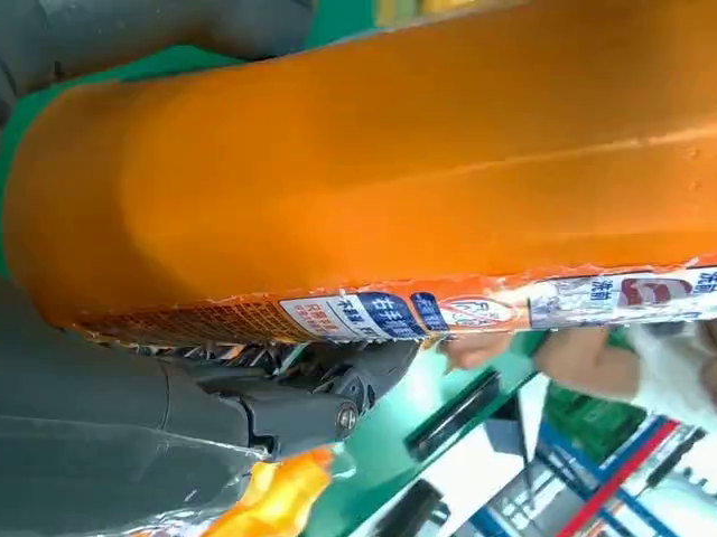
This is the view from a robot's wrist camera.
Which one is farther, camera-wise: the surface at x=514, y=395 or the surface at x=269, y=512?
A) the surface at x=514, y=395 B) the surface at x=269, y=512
A)
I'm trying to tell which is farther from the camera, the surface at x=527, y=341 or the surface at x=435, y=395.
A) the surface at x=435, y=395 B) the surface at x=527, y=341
B)
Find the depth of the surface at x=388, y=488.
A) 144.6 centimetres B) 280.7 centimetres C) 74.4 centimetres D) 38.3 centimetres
C)
